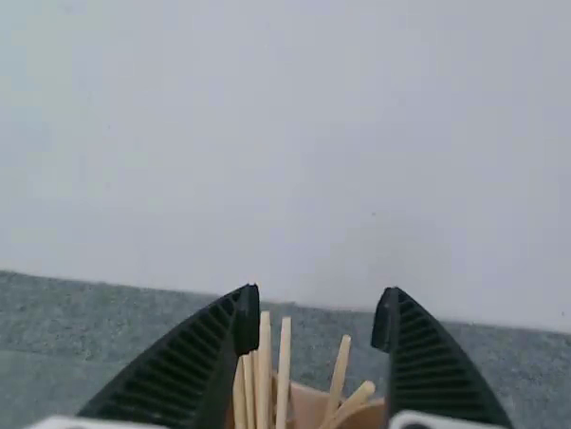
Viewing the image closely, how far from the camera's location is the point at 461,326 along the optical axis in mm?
458

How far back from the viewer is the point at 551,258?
436 mm

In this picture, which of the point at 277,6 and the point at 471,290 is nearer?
the point at 277,6

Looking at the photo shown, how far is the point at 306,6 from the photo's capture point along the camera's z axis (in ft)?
1.076

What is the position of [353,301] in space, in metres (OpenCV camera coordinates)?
(0.076, 0.097, 0.477)

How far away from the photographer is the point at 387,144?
1.259 ft

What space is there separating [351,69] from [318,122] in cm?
5.3

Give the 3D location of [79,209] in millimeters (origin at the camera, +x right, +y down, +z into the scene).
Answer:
(-212, -5, 447)

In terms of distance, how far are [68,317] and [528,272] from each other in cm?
47.1

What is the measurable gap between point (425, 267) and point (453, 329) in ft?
0.240

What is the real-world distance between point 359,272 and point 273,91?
215mm

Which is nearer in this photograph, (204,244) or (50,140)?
(50,140)

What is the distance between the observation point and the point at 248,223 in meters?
0.442

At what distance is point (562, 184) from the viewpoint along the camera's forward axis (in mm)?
393

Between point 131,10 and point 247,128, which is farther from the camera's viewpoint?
point 247,128

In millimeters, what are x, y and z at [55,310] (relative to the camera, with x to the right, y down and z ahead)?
(-229, 96, 433)

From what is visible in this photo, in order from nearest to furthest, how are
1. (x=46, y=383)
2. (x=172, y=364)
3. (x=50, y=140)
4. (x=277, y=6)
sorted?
(x=172, y=364) < (x=277, y=6) < (x=46, y=383) < (x=50, y=140)

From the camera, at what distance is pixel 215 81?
1.197 ft

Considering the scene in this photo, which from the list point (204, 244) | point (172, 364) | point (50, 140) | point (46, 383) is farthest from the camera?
point (204, 244)

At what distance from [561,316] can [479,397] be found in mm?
482

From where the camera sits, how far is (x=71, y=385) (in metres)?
0.366

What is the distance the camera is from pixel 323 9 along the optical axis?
1.078 feet

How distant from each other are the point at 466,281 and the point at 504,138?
0.163m
